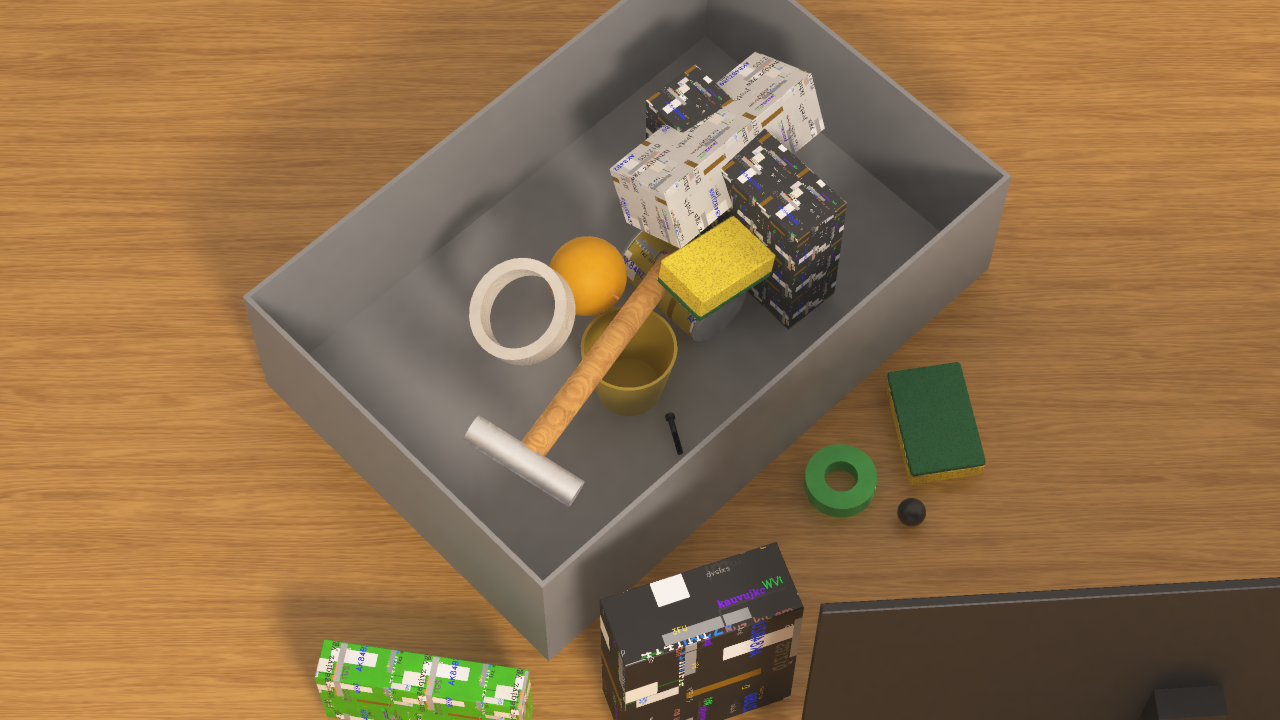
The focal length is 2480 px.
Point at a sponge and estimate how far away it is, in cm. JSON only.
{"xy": [716, 268], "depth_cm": 231.3}
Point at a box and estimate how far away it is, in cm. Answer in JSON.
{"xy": [703, 640], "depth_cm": 205.3}
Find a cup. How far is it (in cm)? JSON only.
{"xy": [634, 364], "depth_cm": 240.8}
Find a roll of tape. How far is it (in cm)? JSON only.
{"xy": [487, 300], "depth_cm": 232.7}
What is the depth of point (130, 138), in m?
2.540
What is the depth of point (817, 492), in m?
2.329
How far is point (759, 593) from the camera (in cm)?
207.2
